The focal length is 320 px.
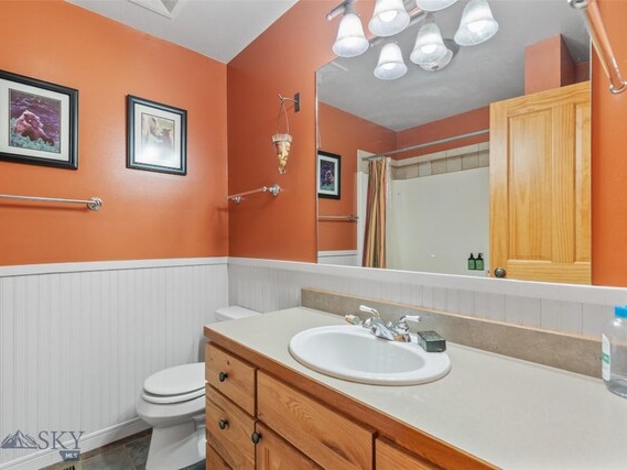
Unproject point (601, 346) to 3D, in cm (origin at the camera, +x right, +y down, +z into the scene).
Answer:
(72, 28, 83)

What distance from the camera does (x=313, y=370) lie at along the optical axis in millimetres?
872

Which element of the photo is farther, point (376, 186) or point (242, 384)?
point (376, 186)

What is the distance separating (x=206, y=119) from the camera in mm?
2224

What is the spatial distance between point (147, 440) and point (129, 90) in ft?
6.70

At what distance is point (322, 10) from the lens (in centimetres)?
160

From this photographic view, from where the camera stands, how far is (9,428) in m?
1.48

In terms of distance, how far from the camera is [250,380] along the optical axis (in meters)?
1.03

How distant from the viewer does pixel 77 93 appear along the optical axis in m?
1.68

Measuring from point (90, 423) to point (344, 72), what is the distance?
2257 mm

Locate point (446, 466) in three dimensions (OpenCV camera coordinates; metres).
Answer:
(0.23, 0.41, 0.57)

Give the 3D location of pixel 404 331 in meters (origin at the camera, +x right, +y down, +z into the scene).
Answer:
(0.30, 0.32, 1.09)

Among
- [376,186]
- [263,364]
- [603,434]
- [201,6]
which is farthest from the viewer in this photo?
[201,6]

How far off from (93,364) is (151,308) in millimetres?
401

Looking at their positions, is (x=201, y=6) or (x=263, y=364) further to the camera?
(x=201, y=6)

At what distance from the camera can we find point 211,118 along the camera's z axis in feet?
7.38

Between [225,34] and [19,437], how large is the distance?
96.0 inches

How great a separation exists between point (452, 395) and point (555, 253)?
53 centimetres

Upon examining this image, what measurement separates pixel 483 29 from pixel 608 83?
16.7 inches

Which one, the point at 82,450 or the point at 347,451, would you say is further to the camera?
the point at 82,450

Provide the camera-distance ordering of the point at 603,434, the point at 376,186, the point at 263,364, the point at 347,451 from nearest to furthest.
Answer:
the point at 603,434
the point at 347,451
the point at 263,364
the point at 376,186

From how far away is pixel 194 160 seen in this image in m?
2.15

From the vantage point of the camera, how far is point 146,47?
1.94 m
